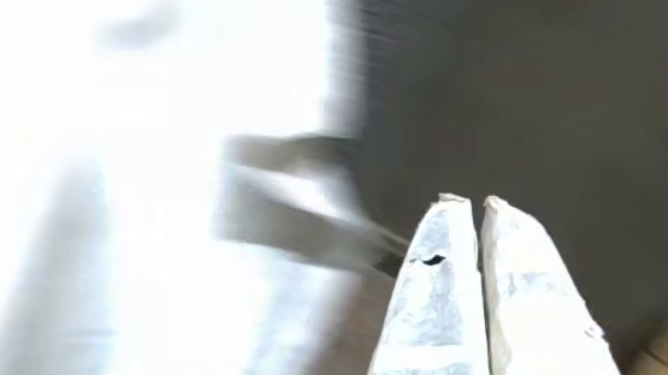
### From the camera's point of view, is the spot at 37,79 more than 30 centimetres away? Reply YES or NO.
NO

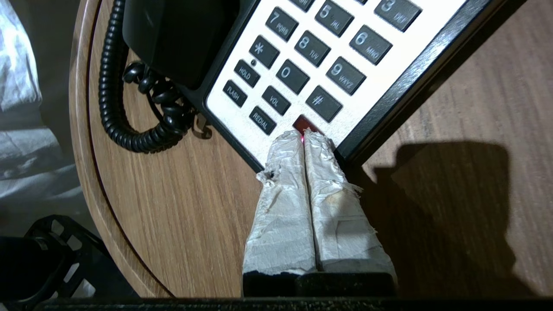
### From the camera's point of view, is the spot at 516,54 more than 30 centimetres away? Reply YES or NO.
NO

